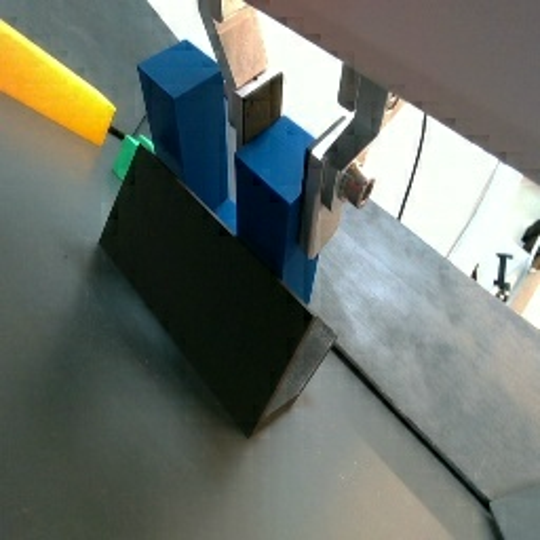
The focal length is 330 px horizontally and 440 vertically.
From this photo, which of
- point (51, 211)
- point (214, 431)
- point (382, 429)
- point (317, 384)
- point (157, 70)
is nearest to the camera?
point (214, 431)

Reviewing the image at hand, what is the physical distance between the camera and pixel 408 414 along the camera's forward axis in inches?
12.80

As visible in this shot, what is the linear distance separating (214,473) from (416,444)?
26.0 cm

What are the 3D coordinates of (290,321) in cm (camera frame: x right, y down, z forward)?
(1.1, 1.5, 13.6)

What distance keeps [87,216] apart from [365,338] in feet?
0.936

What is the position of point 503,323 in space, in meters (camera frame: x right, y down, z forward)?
(0.287, 0.046, 0.392)

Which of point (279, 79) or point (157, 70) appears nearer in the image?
point (279, 79)

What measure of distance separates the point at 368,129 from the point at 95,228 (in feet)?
0.539

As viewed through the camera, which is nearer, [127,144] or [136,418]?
[136,418]

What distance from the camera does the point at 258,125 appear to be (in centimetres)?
13.4

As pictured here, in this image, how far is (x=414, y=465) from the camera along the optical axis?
25.7cm

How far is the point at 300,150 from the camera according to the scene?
0.434ft

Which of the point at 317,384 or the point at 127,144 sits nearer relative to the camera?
the point at 317,384

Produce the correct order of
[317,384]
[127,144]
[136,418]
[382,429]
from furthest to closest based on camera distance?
[127,144] > [382,429] > [317,384] > [136,418]

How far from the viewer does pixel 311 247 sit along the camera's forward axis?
0.419ft

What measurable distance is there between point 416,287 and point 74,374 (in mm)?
391

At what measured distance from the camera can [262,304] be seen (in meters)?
0.142

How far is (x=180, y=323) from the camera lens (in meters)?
0.158

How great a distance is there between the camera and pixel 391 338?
0.366m

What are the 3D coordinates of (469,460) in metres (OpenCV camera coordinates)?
(0.194, 0.134, 0.309)

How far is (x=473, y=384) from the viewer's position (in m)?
0.348

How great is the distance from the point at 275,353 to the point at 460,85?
9.8cm

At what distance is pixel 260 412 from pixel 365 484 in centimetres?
8.1
